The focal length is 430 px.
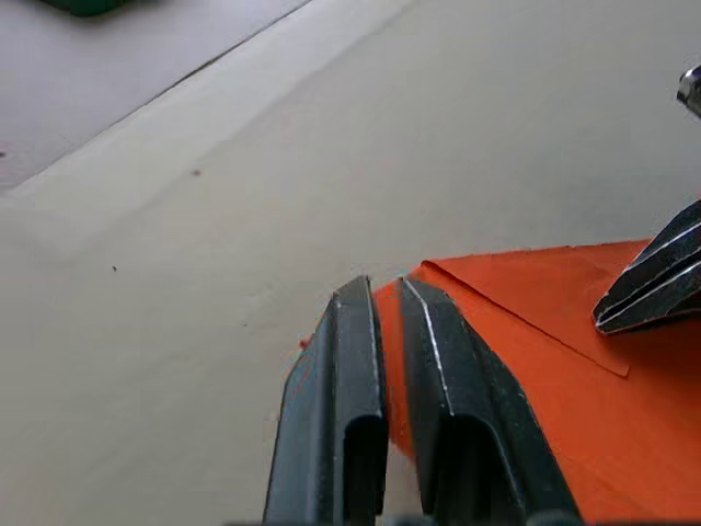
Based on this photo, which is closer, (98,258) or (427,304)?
(427,304)

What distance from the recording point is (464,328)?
0.073 m

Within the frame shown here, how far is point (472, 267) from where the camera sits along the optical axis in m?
0.137

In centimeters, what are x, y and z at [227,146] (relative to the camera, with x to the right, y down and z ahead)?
(-5.7, -5.4, 20.0)

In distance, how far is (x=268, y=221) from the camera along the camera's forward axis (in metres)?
0.173

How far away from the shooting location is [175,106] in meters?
0.217

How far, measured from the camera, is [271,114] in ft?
0.697

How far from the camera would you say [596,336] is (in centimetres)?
11.9

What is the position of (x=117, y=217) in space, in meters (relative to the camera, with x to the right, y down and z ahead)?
(-0.094, -0.018, 0.173)

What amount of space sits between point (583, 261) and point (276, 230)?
11.0 centimetres

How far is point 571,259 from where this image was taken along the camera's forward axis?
0.463 ft

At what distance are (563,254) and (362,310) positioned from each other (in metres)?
0.097

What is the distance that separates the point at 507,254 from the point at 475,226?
21mm

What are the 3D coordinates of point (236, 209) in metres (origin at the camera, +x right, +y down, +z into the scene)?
(-0.047, -0.021, 0.177)

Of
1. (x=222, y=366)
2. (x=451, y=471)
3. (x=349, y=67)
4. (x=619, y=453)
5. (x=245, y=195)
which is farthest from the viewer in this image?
(x=349, y=67)

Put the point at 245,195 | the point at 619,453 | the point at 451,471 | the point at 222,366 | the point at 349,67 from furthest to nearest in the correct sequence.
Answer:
the point at 349,67, the point at 245,195, the point at 222,366, the point at 619,453, the point at 451,471

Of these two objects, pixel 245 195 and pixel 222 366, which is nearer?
pixel 222 366

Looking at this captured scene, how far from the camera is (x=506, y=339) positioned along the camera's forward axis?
4.68 inches

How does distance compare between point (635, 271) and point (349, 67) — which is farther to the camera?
point (349, 67)

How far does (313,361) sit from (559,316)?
0.278 feet

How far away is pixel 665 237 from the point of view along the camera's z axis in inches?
4.71

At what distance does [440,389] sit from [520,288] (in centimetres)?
7.7

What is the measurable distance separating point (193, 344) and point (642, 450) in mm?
127
